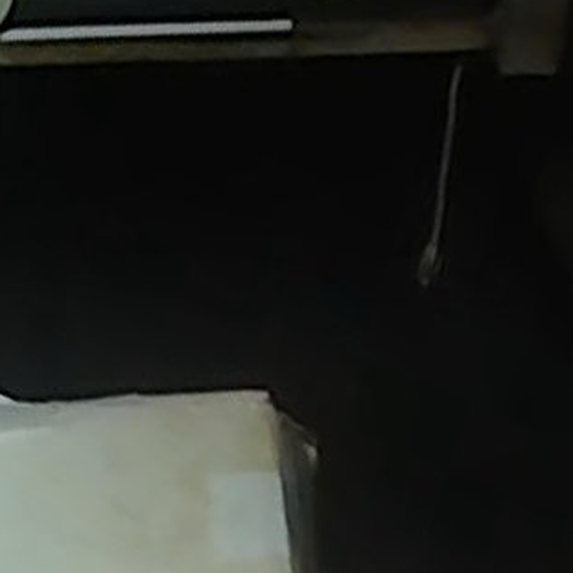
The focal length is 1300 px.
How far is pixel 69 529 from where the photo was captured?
59.8 cm

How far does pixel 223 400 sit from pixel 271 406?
0.085 ft

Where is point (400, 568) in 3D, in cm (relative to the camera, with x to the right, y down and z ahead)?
(15.7, 38.7, 177.5)

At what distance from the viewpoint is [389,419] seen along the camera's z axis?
5.590 feet

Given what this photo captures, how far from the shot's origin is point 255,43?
0.73m

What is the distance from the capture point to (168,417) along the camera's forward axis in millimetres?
654

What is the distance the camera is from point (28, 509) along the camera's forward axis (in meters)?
0.60

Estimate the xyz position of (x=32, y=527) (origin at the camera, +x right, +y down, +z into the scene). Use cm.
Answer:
(-11.6, 11.0, 59.8)

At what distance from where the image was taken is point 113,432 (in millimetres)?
642

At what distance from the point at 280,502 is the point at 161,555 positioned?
60 mm

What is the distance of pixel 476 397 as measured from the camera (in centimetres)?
166.5

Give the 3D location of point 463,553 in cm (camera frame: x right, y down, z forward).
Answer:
(24.0, 36.3, 175.0)

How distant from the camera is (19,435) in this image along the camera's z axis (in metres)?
0.64

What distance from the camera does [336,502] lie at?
176.5 centimetres
